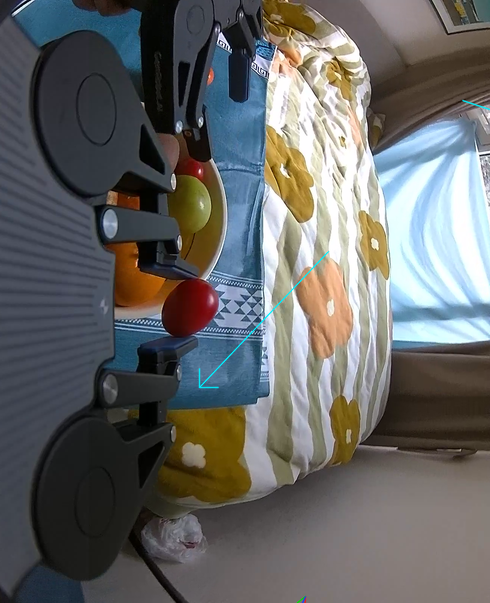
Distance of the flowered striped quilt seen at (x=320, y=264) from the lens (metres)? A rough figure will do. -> That's 0.77 m.
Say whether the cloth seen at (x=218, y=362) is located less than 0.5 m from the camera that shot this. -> yes
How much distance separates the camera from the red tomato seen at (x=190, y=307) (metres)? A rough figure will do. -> Approximately 0.13 m.
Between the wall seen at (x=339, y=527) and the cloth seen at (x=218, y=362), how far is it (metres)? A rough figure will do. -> It comes to 0.70 m.
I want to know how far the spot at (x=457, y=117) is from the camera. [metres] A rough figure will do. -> Close to 1.07 m.
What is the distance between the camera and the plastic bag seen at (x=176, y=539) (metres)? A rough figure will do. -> Its depth is about 0.46 m.
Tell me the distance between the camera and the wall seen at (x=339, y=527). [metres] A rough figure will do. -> The camera is 0.58 m from the wall seen at (x=339, y=527).
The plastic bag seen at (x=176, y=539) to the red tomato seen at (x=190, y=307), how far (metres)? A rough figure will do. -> It's about 0.65 m.
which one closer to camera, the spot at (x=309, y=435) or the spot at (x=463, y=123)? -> That's the spot at (x=309, y=435).
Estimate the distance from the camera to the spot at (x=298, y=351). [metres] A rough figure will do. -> The camera is 0.69 m from the spot at (x=298, y=351).
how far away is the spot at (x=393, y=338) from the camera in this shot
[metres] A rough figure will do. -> I'd say 1.40 m.
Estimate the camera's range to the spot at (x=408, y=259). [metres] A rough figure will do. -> Around 1.36 m.
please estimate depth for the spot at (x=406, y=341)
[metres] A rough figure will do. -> 1.35 m from the camera.
